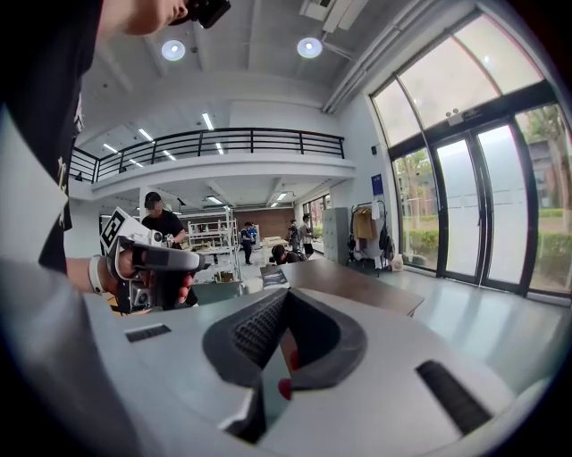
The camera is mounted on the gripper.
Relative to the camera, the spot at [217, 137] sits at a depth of 9.3 feet.
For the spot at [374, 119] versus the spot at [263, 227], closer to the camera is the spot at [374, 119].
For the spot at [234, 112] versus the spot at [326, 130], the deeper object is the spot at [326, 130].
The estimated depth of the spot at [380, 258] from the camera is 7.9 feet.
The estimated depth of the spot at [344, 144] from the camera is 11.9 feet.
